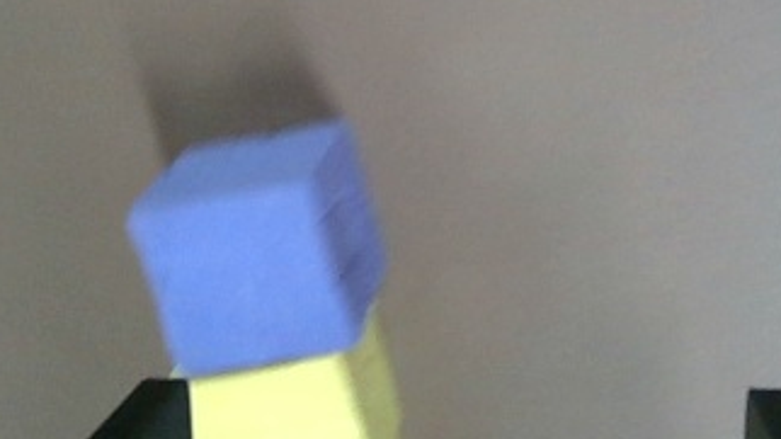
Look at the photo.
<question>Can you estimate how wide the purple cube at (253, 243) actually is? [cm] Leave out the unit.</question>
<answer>7.8</answer>
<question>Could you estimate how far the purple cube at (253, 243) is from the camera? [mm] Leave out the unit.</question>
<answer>290</answer>
